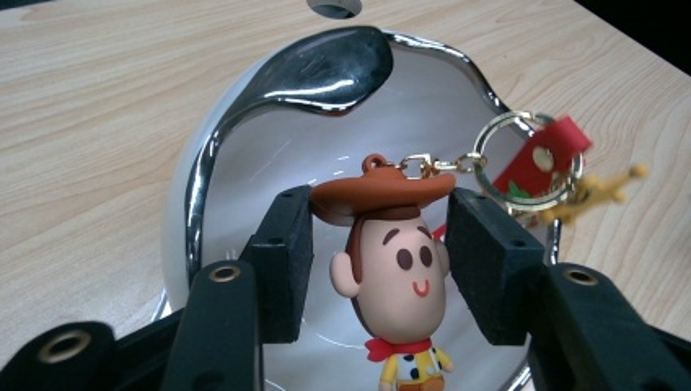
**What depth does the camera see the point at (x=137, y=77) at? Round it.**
24 centimeters

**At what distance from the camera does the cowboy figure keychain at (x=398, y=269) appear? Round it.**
9 centimeters

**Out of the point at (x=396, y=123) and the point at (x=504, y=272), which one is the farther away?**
the point at (x=396, y=123)

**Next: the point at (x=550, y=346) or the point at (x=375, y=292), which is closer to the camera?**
the point at (x=550, y=346)

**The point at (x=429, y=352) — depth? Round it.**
8 centimeters

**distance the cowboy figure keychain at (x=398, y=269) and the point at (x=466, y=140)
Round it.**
9 centimeters

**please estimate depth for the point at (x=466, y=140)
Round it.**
15 centimeters

